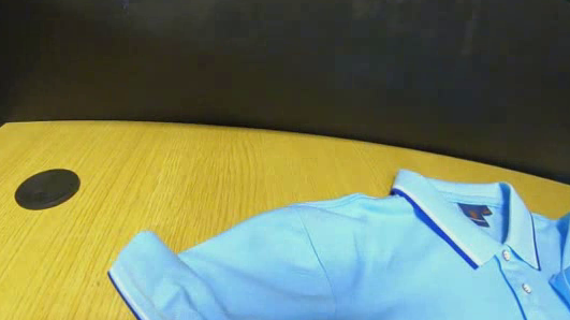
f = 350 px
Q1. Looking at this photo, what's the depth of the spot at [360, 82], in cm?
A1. Estimated at 33.2 cm.

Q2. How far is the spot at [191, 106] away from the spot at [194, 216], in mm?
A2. Somewhere around 151 mm.

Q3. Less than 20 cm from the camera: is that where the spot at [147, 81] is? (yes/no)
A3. no

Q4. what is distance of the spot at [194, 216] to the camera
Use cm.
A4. Somewhere near 22.3 cm.

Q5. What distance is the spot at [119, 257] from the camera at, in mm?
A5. Maybe 164 mm.

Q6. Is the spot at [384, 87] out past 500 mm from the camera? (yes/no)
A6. no

